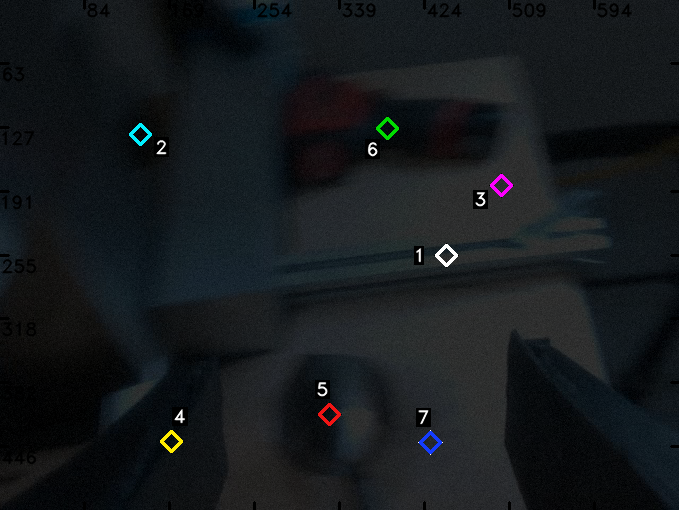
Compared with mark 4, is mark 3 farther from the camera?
yes
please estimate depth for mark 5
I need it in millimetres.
350
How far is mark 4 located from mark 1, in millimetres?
414
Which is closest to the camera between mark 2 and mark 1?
mark 1
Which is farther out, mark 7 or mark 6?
mark 6
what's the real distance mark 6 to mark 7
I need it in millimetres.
273
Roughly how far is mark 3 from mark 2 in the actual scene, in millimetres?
315
